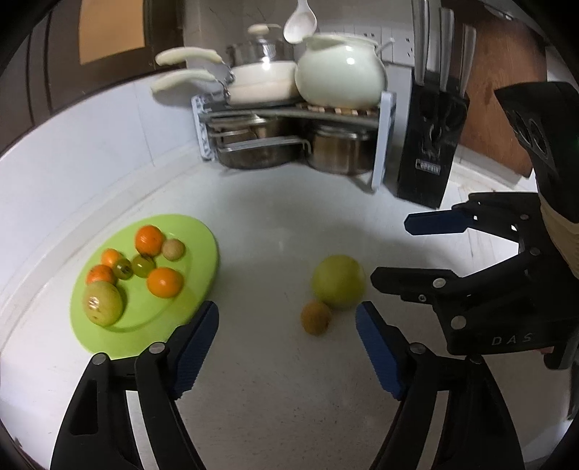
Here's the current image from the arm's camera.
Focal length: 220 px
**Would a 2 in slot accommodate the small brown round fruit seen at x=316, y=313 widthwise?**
yep

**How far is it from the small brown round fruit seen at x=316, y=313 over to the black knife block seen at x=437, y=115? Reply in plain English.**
The actual distance between the small brown round fruit seen at x=316, y=313 and the black knife block seen at x=437, y=115 is close to 11.7 in.

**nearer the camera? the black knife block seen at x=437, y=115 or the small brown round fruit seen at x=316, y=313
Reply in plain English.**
Looking at the black knife block seen at x=437, y=115 and the small brown round fruit seen at x=316, y=313, the camera sits closer to the small brown round fruit.

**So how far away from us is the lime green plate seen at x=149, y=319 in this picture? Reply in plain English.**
As far as I can tell, the lime green plate seen at x=149, y=319 is 7.3 in from the camera.

